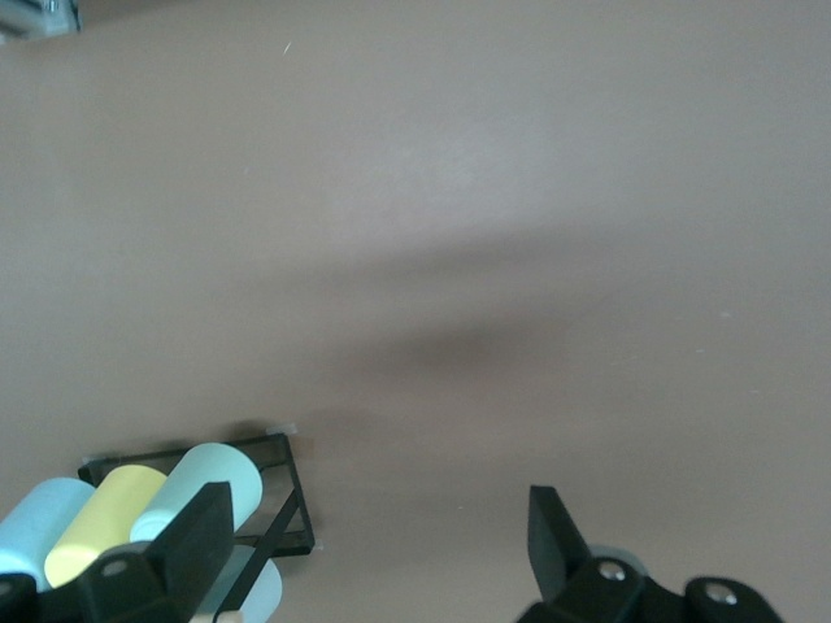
Along the approach direction, how far is the yellow cup past the fingertips? No need to be exact. Tell me briefly.
20 centimetres ahead.

Operator check: the yellow cup left or right of TCP? Tell me briefly.
Going by the photo, left.

In the wrist image, what vertical offset does the yellow cup have from the end effector's pointing axis? No need to be exact. Tell me briefly.
Shift 12 centimetres down to line up.

